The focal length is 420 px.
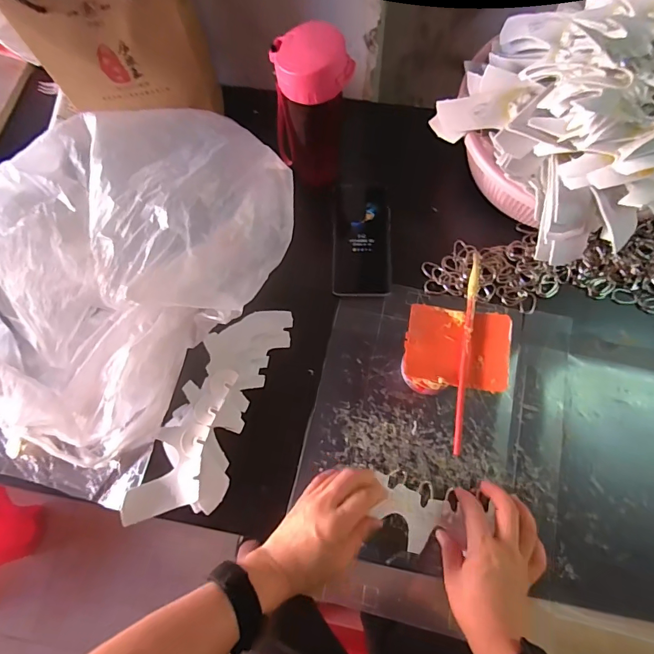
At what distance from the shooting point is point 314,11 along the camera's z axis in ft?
1.732

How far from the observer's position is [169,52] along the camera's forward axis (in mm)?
480

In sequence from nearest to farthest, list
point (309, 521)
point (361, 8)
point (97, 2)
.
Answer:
1. point (309, 521)
2. point (97, 2)
3. point (361, 8)

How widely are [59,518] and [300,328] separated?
1047mm

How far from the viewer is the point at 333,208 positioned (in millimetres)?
562

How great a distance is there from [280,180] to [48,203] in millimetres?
263

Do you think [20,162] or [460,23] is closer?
[20,162]

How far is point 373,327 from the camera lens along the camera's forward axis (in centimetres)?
51.7

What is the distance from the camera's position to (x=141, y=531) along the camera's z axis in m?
1.167

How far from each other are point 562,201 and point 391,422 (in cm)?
28.3

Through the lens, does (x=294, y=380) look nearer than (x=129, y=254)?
No

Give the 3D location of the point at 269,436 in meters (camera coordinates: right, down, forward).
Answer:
(-0.066, 0.126, 0.482)

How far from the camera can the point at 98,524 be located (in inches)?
44.93

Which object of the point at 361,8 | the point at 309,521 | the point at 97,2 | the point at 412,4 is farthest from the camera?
the point at 412,4

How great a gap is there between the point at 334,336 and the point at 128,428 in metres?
0.264

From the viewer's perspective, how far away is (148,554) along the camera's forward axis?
1.166m

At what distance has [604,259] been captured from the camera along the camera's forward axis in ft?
1.678

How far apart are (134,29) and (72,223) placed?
218 millimetres

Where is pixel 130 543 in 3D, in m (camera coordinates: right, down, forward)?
(-0.547, 0.602, 1.162)

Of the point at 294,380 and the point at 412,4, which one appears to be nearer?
the point at 294,380

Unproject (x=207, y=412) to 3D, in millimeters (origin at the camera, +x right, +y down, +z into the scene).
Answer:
(-135, 97, 473)

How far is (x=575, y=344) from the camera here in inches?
19.38

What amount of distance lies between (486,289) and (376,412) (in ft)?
0.668
